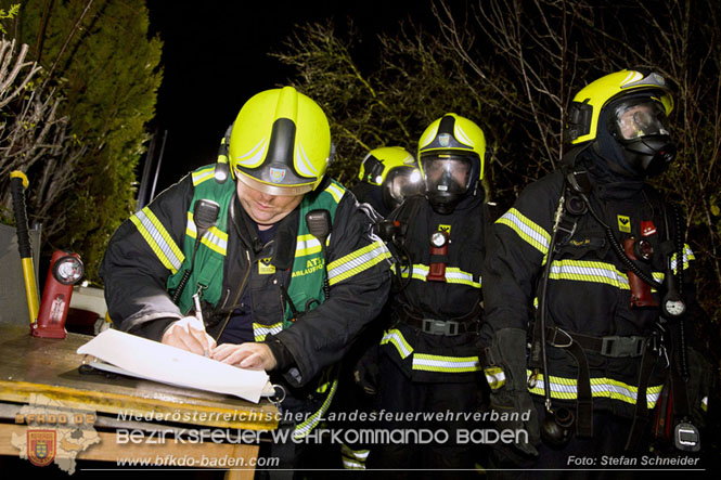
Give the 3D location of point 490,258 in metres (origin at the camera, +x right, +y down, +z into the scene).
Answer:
(0.74, 0.10, 3.04)

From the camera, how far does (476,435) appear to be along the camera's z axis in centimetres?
443

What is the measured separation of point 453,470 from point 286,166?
296 centimetres

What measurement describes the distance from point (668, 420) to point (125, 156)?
8009 millimetres

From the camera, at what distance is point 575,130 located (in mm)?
3260

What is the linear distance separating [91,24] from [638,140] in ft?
22.8

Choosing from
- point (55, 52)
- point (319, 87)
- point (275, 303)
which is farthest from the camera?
point (319, 87)

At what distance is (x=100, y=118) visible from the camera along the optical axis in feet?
25.3

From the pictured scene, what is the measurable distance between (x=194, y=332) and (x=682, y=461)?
8.94 feet

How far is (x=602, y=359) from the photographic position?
9.27ft

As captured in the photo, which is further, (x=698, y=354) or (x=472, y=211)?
(x=472, y=211)

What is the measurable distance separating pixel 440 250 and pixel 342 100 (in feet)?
33.7

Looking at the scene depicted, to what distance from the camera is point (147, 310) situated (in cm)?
232

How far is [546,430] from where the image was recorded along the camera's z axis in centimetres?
270

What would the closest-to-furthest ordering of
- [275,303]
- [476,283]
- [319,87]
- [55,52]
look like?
[275,303] < [476,283] < [55,52] < [319,87]

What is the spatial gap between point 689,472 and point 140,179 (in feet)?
90.8

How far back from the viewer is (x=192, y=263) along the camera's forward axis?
2732 mm

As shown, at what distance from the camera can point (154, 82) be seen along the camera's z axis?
27.3 ft

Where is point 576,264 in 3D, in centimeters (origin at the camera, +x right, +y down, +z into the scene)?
(117, 14, 292)

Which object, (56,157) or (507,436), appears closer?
(507,436)

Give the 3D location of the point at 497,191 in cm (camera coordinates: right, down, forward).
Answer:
(262, -94, 1029)

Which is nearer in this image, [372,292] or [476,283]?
[372,292]

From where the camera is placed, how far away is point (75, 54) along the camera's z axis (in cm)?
695
